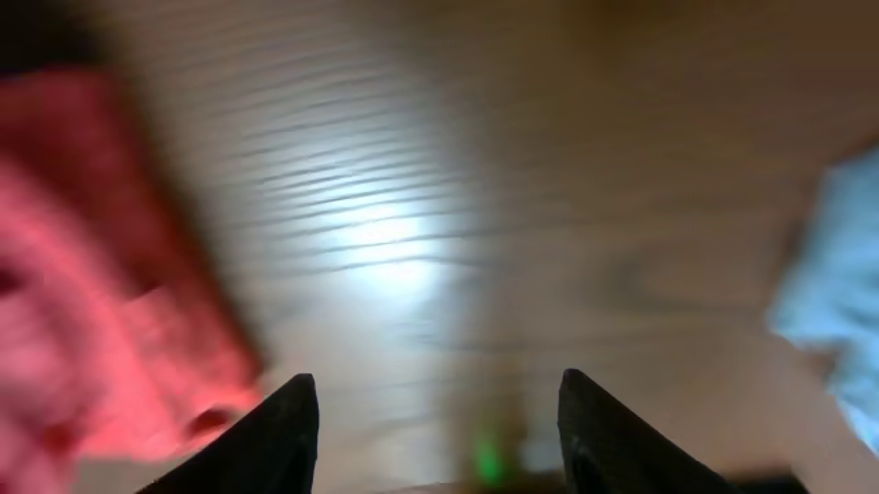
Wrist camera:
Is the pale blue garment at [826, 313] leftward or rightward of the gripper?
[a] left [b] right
[b]

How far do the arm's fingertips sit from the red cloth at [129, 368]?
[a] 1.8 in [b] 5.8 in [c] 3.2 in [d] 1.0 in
[b]

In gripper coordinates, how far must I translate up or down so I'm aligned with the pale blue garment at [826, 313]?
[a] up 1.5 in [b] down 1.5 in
[b]

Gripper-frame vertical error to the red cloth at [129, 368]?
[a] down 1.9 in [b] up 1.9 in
[a]

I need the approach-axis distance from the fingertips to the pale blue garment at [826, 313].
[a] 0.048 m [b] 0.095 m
[b]

